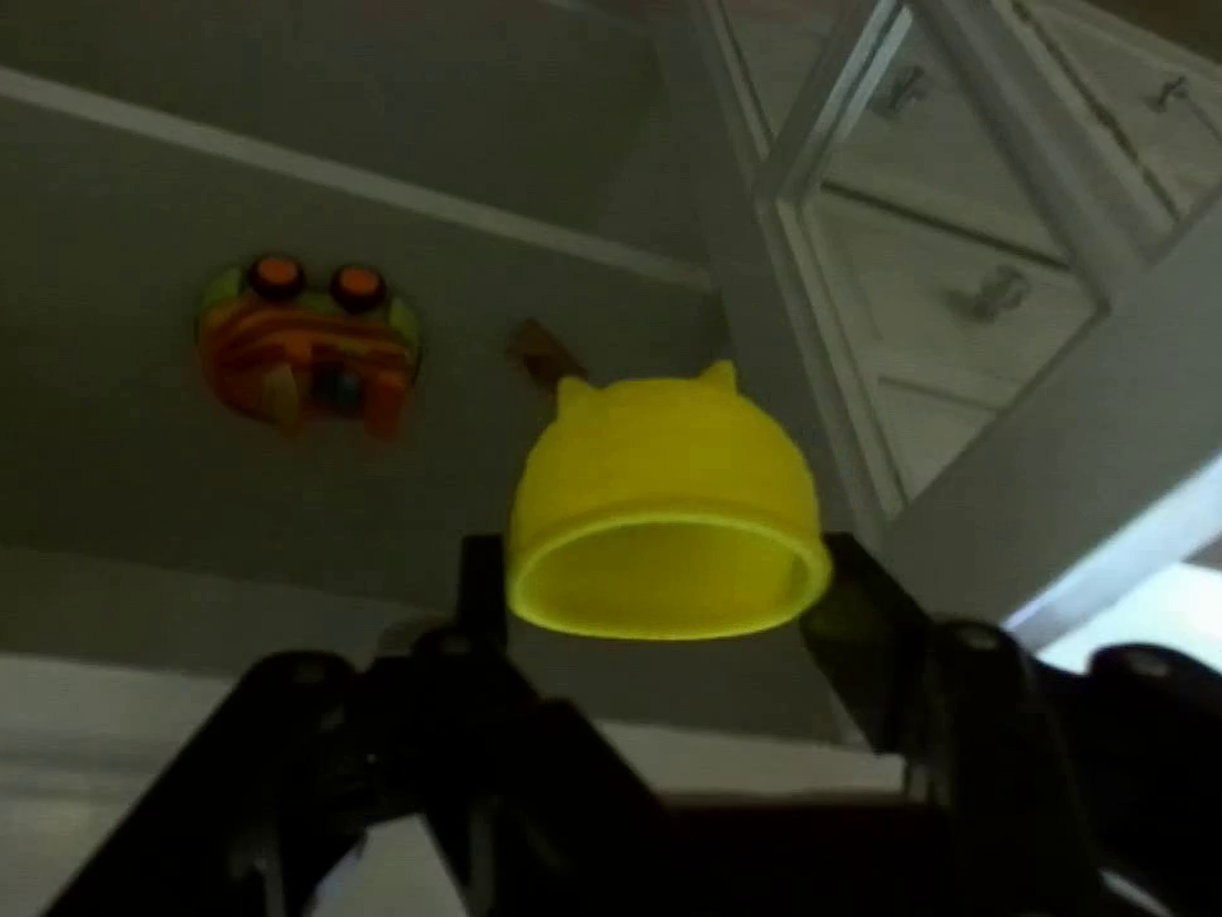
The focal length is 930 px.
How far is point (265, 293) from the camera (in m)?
0.49
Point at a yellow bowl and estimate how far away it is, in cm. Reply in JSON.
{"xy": [614, 552], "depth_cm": 18.2}
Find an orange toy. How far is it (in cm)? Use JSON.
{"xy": [308, 352], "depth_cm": 48.4}
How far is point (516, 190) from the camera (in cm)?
80.4
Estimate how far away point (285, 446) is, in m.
0.62
